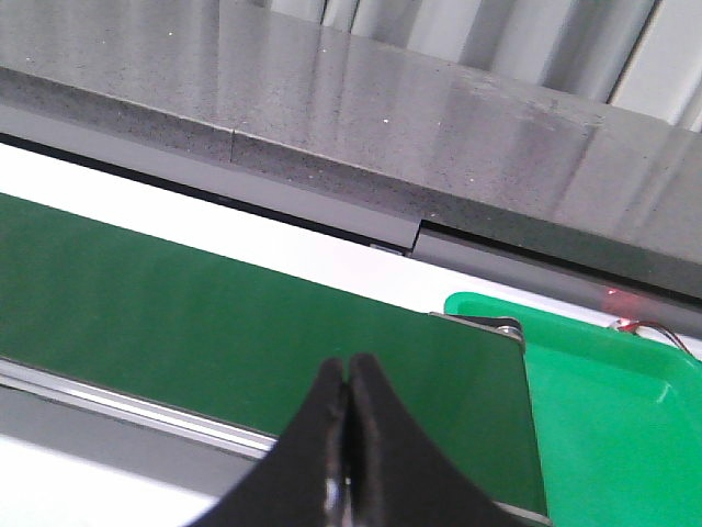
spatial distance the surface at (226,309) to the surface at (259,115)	31.1 cm
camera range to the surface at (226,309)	38.2 cm
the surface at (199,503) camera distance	33.6 cm
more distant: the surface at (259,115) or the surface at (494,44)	the surface at (494,44)
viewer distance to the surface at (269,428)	30.9 cm
